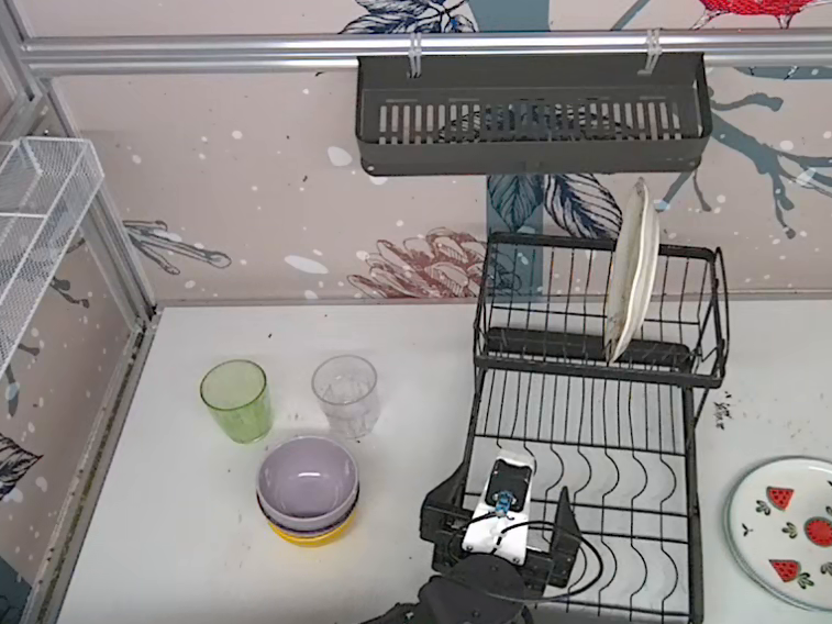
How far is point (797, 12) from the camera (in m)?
0.947
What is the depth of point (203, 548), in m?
0.974
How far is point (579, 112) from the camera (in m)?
1.081
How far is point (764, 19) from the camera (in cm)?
95.4
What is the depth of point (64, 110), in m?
1.015
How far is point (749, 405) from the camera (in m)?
1.111
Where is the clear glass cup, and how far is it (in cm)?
(345, 385), 108.5 cm
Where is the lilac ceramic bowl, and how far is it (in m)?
(310, 485), 0.952 m
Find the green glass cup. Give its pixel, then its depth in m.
(235, 391), 1.027 m
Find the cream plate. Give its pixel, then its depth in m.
(633, 283), 0.766 m
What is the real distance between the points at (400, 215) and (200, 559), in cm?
54.8
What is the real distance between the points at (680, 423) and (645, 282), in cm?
33.1
